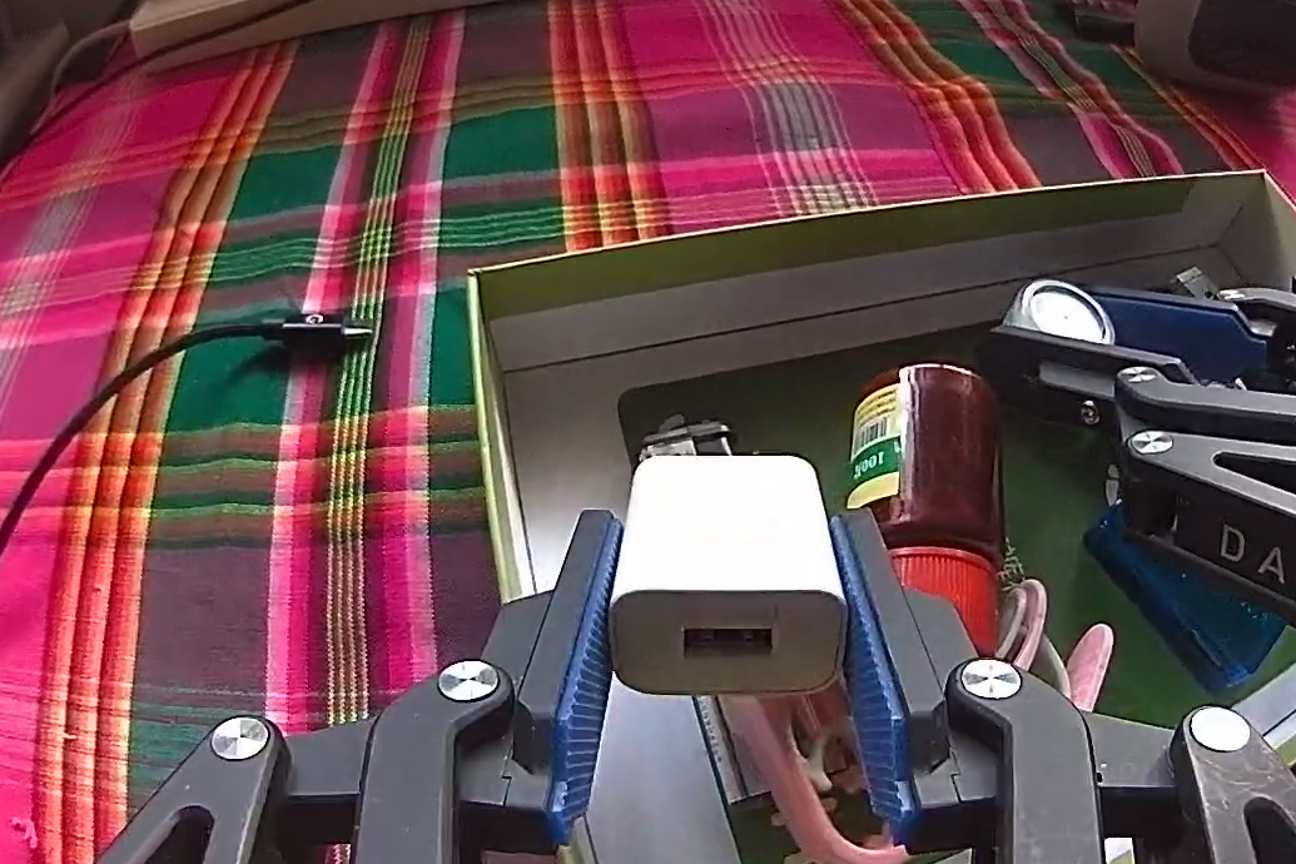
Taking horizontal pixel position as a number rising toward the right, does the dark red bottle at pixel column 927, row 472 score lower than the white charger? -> No.
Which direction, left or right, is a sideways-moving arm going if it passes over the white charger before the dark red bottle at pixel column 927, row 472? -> Right.
